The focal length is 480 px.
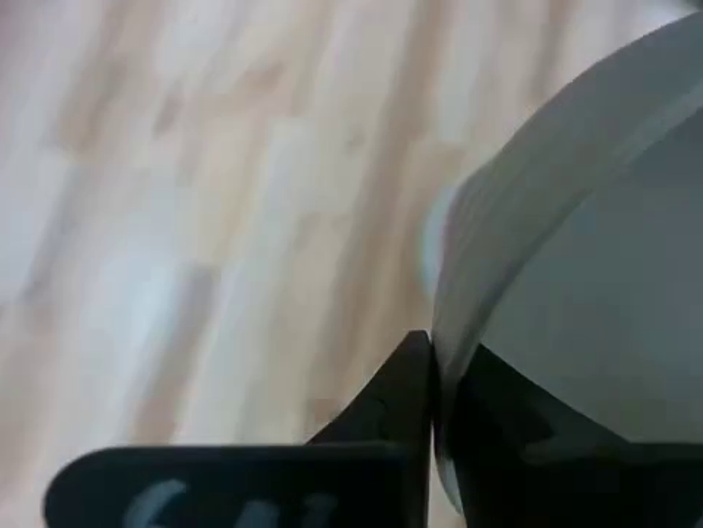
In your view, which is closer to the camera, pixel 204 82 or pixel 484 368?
pixel 484 368

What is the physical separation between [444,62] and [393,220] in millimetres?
167

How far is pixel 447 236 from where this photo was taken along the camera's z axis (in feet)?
1.47

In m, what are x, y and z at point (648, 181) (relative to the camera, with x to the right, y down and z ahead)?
(0.069, -0.019, 0.104)

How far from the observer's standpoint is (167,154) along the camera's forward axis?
0.40 meters

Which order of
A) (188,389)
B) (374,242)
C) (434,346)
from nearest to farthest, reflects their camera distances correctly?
1. (434,346)
2. (188,389)
3. (374,242)

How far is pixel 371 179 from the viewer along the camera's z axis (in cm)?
43.4

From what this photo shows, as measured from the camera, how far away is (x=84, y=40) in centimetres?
39.1

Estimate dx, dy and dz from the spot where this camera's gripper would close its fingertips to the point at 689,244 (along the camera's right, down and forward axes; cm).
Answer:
(6.7, -2.5, 0.5)

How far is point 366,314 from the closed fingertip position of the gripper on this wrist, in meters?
0.32

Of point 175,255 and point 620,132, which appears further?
point 175,255

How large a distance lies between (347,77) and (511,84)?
0.562 ft

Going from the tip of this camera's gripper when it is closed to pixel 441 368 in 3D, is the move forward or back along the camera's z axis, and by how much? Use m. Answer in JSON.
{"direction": "back", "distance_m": 0.023}

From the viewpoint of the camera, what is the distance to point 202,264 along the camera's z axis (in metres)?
0.40

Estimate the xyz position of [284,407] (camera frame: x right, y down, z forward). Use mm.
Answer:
(-55, 121, 405)

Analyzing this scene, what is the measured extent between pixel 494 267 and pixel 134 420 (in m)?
0.38

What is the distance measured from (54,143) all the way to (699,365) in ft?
1.42

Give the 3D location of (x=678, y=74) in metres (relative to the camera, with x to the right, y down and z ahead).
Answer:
(0.050, -0.029, 0.068)

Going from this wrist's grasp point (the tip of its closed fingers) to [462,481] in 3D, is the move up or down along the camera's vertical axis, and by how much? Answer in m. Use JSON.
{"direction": "down", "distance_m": 0.019}

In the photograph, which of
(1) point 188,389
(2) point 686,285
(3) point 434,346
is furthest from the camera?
(1) point 188,389

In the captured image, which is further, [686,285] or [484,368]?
[686,285]

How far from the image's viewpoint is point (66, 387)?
372 mm

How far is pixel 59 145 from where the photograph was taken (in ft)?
1.25

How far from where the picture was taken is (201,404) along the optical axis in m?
0.39

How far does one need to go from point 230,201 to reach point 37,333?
17.3 cm

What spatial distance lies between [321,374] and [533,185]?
1.162 ft

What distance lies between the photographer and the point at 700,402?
0.418 feet
